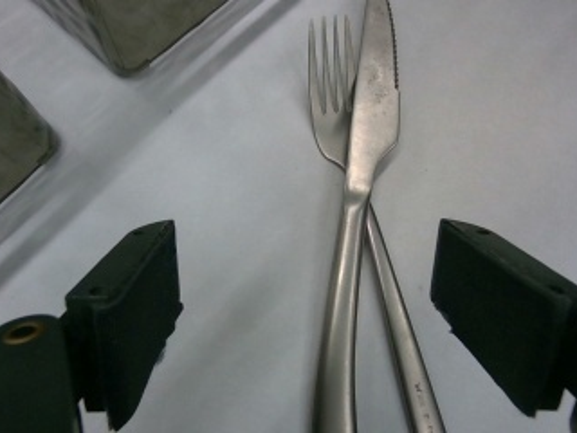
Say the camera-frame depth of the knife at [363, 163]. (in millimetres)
168
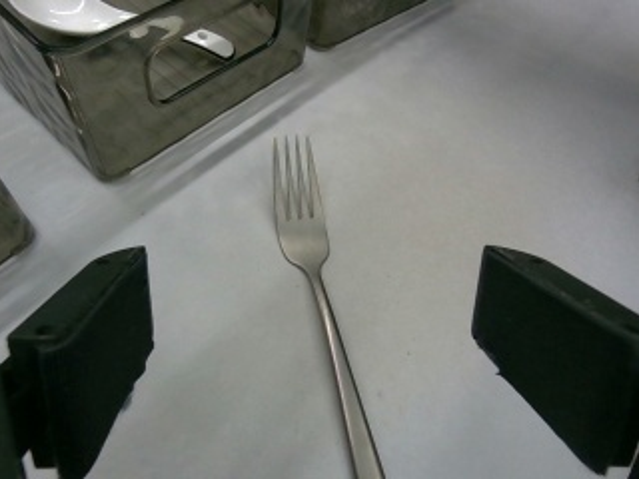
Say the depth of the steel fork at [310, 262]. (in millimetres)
202
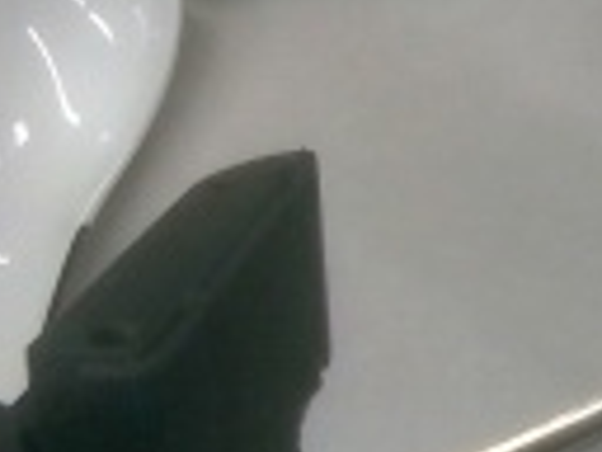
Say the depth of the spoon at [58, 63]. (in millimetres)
213
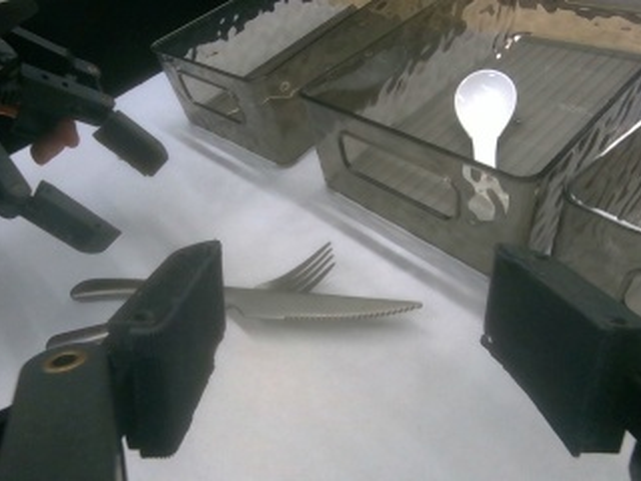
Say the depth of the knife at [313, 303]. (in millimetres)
236
